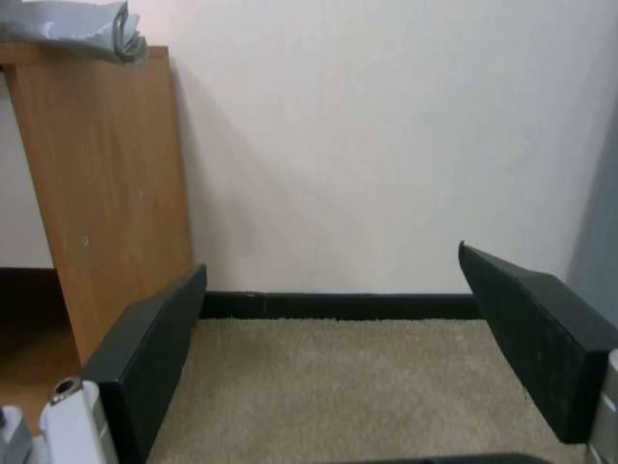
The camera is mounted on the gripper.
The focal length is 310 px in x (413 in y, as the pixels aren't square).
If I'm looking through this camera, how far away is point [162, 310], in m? 0.090
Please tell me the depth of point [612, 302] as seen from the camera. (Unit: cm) 58.9
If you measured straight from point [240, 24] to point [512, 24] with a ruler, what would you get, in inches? 19.1
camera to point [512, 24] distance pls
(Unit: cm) 55.4
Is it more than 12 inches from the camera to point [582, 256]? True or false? true
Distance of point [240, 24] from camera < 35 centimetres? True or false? false
